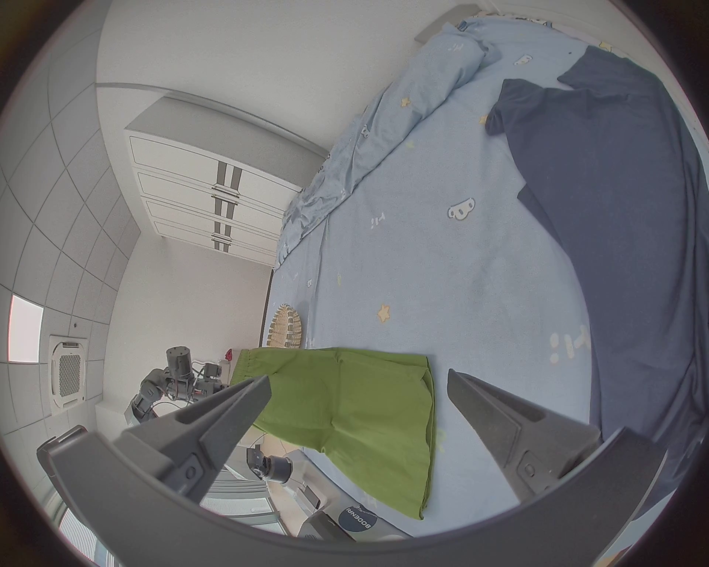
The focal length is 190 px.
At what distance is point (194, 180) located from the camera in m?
1.15

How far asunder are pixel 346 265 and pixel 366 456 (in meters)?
0.47

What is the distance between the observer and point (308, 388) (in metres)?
0.41

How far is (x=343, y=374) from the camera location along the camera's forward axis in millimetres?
423

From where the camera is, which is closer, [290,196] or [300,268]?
[300,268]

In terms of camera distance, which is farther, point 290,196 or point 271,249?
point 271,249

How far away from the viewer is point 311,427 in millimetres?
375

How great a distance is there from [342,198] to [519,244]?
616 mm

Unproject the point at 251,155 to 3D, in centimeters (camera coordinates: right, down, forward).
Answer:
(-74.3, -93.9, 113.1)

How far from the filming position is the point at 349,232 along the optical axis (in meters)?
0.59

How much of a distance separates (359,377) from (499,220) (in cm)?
38.2

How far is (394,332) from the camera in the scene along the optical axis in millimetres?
347

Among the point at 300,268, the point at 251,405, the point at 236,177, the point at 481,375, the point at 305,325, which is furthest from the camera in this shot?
the point at 236,177

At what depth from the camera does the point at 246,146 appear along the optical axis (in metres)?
1.12

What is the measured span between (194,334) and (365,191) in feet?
11.79

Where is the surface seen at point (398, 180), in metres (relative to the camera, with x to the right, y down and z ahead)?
(0.114, -0.264, 0.445)

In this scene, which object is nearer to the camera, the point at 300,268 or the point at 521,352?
the point at 521,352

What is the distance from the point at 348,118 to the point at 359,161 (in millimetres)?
1100

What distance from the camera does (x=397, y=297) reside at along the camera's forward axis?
1.188ft

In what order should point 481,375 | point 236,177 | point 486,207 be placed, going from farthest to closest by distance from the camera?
point 236,177
point 486,207
point 481,375

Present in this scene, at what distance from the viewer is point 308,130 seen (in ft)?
4.32

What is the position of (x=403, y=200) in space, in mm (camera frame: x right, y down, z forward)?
(116, -194, 413)

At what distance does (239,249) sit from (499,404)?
265.8cm
